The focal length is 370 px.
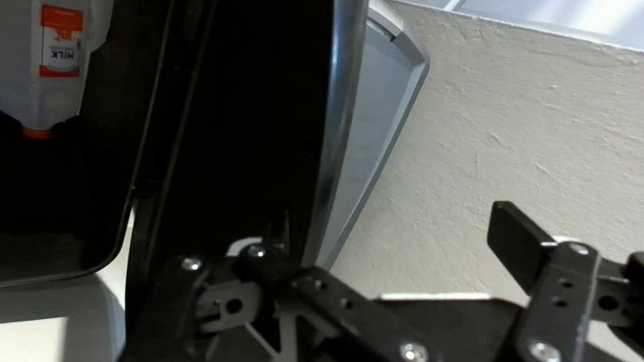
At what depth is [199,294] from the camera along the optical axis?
97 millimetres

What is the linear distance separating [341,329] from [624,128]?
0.43 meters

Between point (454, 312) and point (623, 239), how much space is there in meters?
0.38

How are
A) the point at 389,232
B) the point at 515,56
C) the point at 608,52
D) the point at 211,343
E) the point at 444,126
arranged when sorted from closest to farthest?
the point at 211,343 → the point at 608,52 → the point at 515,56 → the point at 444,126 → the point at 389,232

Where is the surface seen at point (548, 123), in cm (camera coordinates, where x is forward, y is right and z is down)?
(43.0, 26.1, -6.8)

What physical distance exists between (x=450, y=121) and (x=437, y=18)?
0.569 feet

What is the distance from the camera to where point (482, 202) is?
47.4 cm

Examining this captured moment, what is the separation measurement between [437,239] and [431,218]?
0.100ft

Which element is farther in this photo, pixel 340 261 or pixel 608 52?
pixel 340 261

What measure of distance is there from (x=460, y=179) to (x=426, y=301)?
43.7 centimetres

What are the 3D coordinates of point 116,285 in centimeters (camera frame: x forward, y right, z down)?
(48.8, -27.3, 13.7)

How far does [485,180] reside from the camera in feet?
1.56

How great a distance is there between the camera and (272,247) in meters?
0.12

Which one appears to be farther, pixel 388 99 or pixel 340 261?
pixel 340 261

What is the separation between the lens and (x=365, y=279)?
0.60m

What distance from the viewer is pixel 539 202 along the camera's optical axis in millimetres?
425

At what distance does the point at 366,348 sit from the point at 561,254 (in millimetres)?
80

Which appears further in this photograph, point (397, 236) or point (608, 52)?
point (397, 236)

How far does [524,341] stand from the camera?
0.07 m

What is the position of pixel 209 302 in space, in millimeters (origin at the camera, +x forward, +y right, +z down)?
(107, -33, 35)

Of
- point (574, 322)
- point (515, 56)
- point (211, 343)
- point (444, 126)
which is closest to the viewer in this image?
point (574, 322)

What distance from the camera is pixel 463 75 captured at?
52.3 cm

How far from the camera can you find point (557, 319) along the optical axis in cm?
7.8
